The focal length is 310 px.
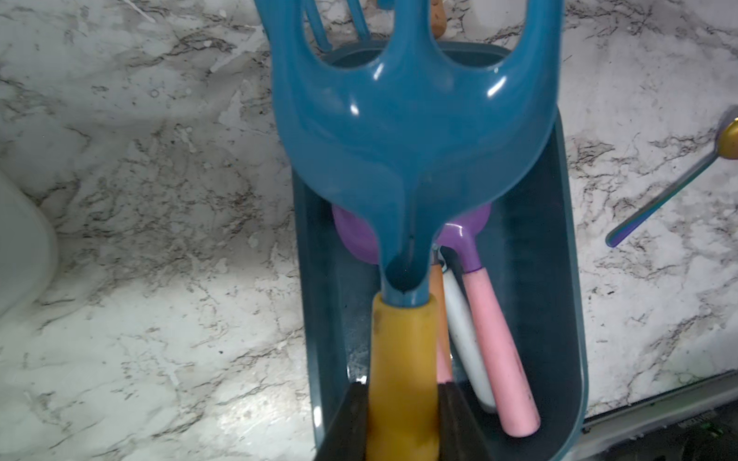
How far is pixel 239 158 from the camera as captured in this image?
8.75 inches

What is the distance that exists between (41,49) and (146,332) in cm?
17.7

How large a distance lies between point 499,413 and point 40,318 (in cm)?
29.9

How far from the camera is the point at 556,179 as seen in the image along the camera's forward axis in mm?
181

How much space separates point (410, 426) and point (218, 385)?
19.0 cm

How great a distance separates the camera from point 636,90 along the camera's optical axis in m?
0.26

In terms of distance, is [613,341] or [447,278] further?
[613,341]

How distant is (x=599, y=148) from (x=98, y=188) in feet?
1.24

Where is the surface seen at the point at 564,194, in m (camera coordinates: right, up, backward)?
(0.118, 0.020, -0.177)

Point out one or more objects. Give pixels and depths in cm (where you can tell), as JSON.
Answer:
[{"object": "storage box", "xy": [566, 273], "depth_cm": 18.2}, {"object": "rake", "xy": [415, 139]}]

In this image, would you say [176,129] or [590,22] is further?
[590,22]

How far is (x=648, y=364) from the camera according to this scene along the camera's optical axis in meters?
0.26

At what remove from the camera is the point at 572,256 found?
17.7 centimetres

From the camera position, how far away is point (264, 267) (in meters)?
0.22

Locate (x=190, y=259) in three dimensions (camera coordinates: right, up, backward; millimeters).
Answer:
(-116, -17, -218)

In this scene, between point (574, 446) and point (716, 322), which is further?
point (716, 322)

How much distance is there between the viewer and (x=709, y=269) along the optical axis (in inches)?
10.45

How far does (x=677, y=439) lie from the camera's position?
244 millimetres
